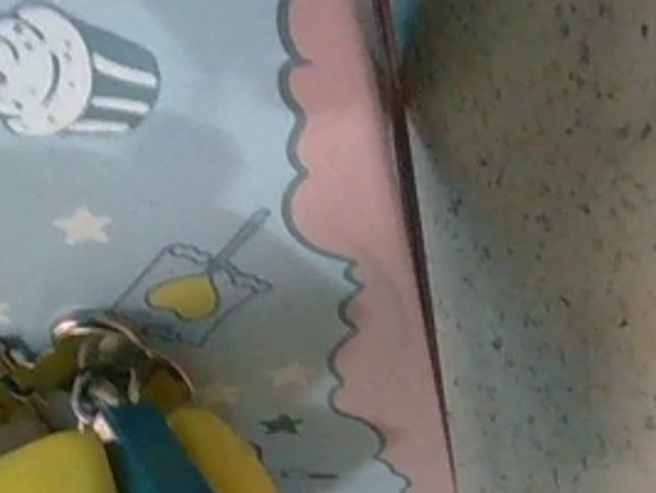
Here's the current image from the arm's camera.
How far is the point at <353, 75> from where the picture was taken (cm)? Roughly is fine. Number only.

10

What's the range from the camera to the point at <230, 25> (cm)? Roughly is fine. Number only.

9

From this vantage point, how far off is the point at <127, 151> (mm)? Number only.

102

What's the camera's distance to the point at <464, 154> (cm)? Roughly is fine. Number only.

22

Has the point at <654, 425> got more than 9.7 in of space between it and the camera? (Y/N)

N

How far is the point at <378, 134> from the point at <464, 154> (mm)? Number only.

121

